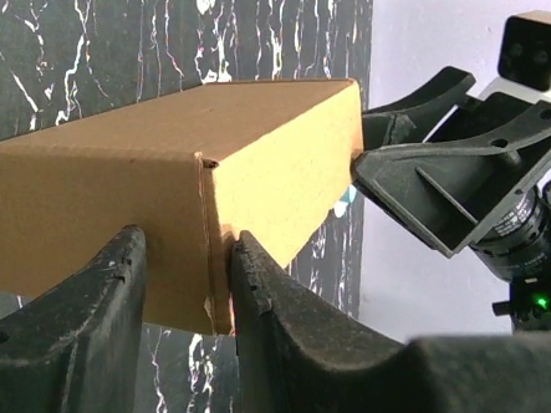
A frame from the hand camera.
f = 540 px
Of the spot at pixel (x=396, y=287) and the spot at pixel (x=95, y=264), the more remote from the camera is the spot at pixel (x=396, y=287).
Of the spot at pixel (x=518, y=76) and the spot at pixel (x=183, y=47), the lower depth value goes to the spot at pixel (x=183, y=47).
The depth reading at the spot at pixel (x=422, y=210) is 31 cm.
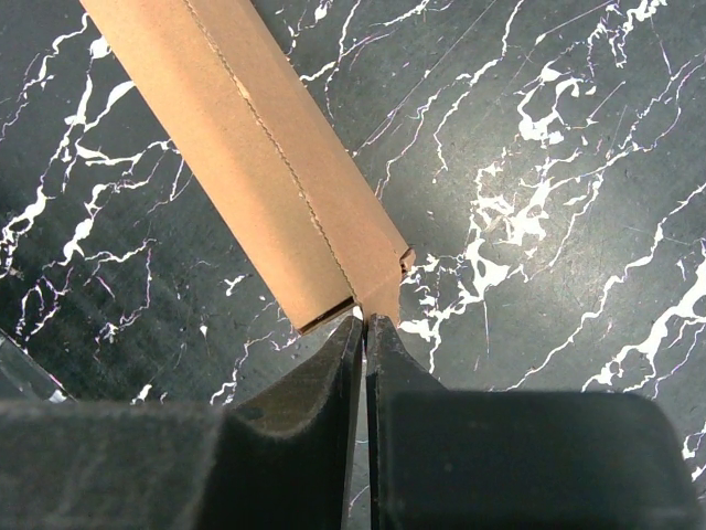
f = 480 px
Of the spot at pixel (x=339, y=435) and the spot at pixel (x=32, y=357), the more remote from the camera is the spot at pixel (x=32, y=357).
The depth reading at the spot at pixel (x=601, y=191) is 25 cm.
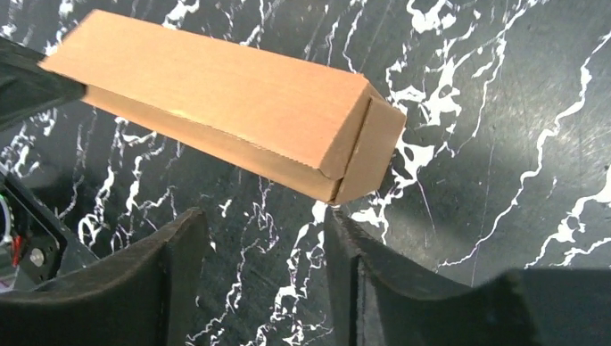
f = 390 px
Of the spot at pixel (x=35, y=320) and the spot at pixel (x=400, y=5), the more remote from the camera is the spot at pixel (x=400, y=5).
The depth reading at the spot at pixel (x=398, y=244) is 26 cm.
